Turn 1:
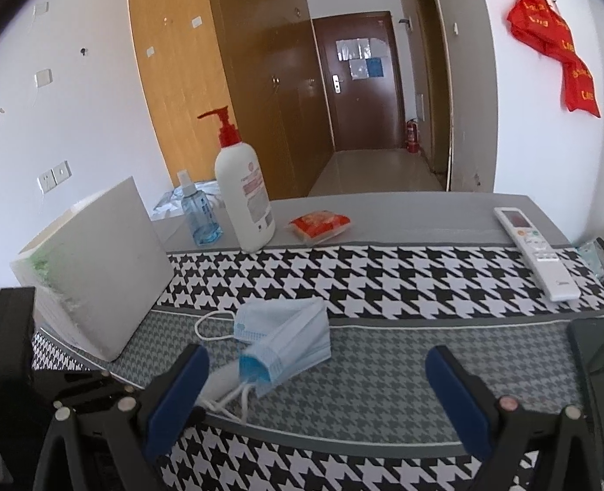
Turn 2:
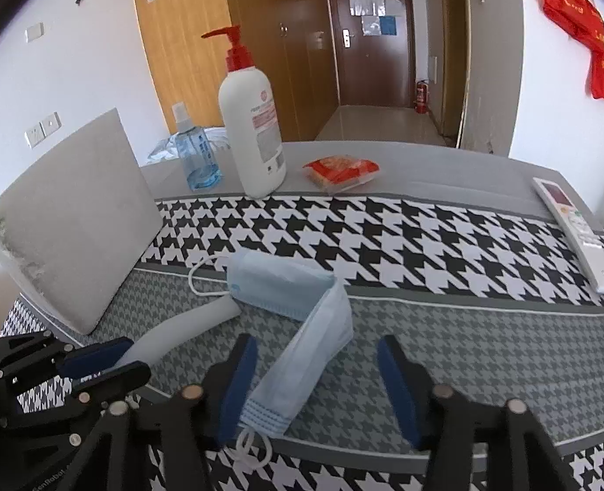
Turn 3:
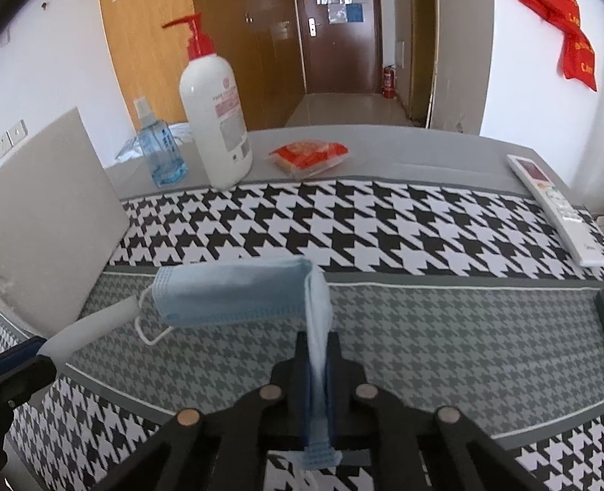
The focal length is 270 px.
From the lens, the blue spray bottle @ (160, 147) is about 29.2 cm away.
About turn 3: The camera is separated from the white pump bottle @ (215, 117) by 22.9 cm.
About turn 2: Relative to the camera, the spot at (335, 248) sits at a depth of 22.6 cm.
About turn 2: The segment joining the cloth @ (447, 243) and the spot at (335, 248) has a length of 10.0 cm.
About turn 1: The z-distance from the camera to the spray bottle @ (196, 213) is 40.1 cm.
